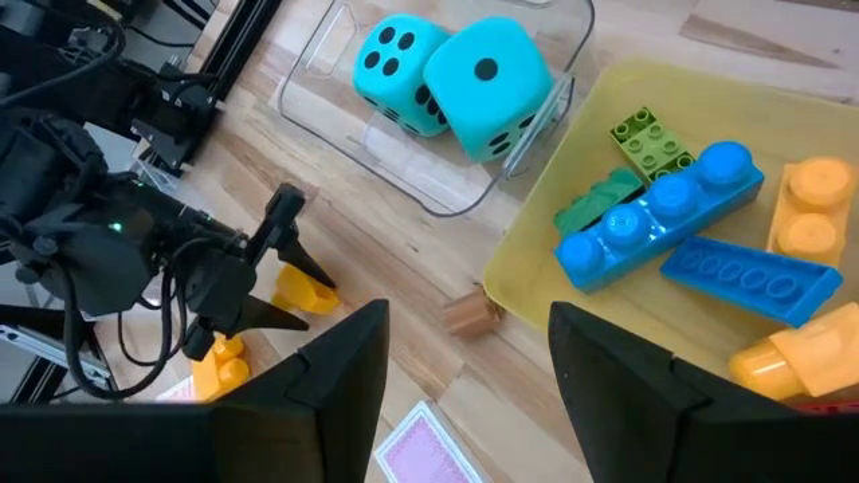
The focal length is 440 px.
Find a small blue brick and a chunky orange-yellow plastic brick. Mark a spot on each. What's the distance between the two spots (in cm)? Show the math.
Small blue brick: pixel (780, 286), depth ≈ 21.8 cm
Chunky orange-yellow plastic brick: pixel (819, 180), depth ≈ 22.5 cm
Offset in the image plane ≈ 6.0 cm
Depth offset = 22.5 − 21.8 = 0.7 cm
Straight-line distance = √(offset in the image plane² + depth offset²) = √(6.0² + 0.7²) = 6.0 cm
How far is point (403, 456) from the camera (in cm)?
34.9
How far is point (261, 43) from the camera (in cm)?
64.9
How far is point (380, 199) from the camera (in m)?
0.452
